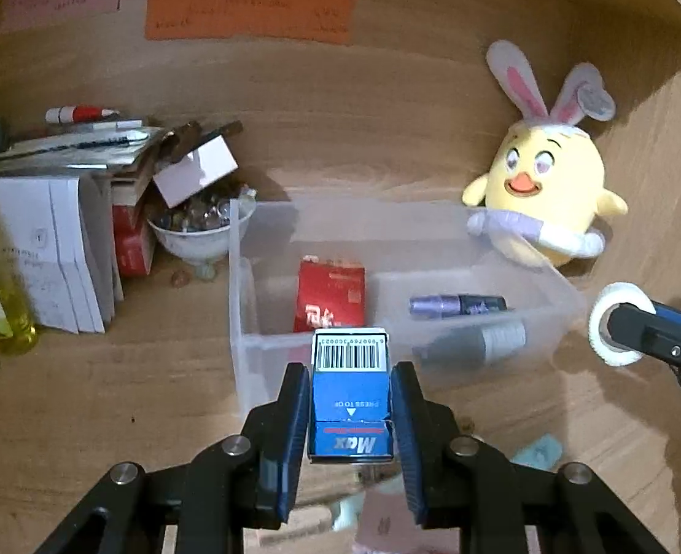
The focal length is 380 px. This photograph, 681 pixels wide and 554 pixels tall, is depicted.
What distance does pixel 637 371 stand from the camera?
0.953ft

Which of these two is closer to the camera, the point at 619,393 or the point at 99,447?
the point at 99,447

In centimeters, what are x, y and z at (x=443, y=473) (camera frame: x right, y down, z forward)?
(2.2, 4.2, 7.1)

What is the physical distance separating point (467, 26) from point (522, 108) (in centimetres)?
12.6

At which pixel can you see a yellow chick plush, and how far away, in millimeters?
[549, 190], 351 millimeters

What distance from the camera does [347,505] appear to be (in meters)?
0.174

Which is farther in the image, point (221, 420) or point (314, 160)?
point (314, 160)

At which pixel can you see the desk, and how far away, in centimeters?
(107, 405), 21.2 centimeters

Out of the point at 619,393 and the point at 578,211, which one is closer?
the point at 619,393

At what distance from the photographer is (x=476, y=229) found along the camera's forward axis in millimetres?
377

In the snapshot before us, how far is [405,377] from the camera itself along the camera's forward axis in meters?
0.108

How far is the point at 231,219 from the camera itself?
0.274 meters

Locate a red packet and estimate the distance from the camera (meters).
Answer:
[330, 294], 0.302 meters

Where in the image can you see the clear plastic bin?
(255, 325)

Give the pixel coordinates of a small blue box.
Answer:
(350, 397)

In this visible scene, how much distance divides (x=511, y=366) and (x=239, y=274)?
217 millimetres

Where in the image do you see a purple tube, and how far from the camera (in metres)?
[456,304], 0.306 metres

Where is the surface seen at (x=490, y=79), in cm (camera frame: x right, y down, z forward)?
(18.4, -24.6, 39.6)

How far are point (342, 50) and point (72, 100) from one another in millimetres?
285

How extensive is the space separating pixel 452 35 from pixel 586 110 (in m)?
0.184

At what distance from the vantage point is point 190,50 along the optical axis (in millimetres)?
298

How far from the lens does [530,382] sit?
276 mm

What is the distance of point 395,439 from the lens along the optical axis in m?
0.110
